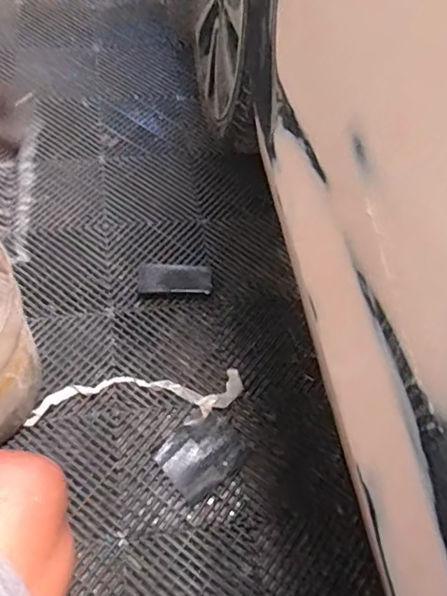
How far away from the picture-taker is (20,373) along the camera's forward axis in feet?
2.568

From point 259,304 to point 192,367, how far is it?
18.4cm

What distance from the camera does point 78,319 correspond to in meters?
1.008

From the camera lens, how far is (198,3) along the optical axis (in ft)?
4.037

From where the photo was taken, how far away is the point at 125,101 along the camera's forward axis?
1325 millimetres

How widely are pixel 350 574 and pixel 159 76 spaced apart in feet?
3.903

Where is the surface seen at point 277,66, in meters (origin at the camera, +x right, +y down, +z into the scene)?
(0.064, -0.278, 0.648)

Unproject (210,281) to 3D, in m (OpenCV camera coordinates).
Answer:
(-0.027, -0.031, 1.058)

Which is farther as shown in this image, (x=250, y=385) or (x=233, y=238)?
(x=233, y=238)

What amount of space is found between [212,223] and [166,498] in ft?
1.839

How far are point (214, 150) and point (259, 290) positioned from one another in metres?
0.384

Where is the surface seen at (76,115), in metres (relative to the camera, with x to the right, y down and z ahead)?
(-0.351, -0.435, 1.273)

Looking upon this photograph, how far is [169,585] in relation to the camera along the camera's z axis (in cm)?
79.3

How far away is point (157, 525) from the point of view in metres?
0.841

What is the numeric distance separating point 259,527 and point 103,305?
48.3cm

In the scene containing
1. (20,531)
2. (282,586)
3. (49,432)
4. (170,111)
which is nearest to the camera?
(20,531)

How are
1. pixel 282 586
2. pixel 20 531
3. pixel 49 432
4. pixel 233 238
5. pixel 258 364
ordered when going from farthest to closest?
pixel 233 238
pixel 258 364
pixel 49 432
pixel 282 586
pixel 20 531

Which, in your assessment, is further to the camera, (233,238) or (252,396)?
(233,238)

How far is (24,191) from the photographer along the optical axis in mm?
1175

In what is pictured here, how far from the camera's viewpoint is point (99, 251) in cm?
108.3

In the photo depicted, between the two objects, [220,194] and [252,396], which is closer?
[252,396]

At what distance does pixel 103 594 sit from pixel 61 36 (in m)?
1.323

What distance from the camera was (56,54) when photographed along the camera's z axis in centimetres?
139.2
